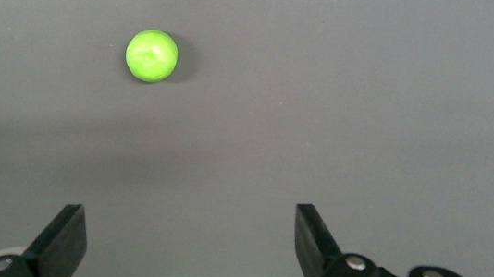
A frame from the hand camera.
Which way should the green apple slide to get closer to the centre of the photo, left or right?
Right
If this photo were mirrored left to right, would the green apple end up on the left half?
No
